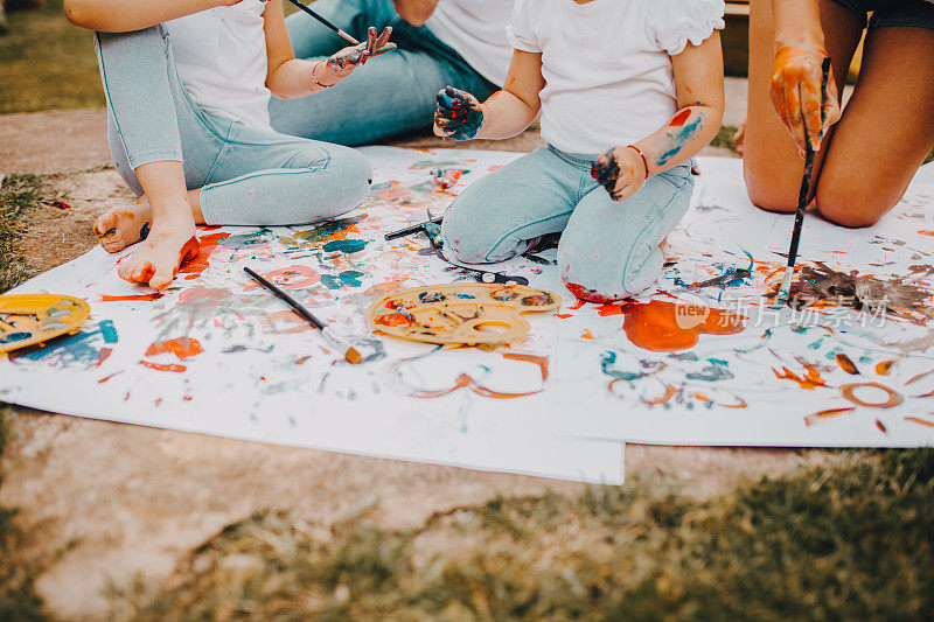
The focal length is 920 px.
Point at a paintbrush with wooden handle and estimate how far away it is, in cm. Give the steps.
Location: (801, 203)
Endpoints: (782, 306), (829, 58)
Apparent size = √((829 − 782)² + (306 − 58)²) = 252 px
Actual size ≈ 28.7 cm
Depth = focal length × actual size ÷ apparent size = 920 × 28.7 ÷ 252 = 104.8 cm
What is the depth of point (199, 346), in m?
0.952
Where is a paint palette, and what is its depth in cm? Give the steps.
Location: (460, 312)
Endpoints: (367, 316), (560, 302)
Apparent size = √((560 − 367)² + (316 − 302)²) = 194 px
Actual size ≈ 21.4 cm
Depth = focal length × actual size ÷ apparent size = 920 × 21.4 ÷ 194 = 101.5 cm
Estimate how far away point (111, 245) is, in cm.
114.3
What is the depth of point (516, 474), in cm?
80.5
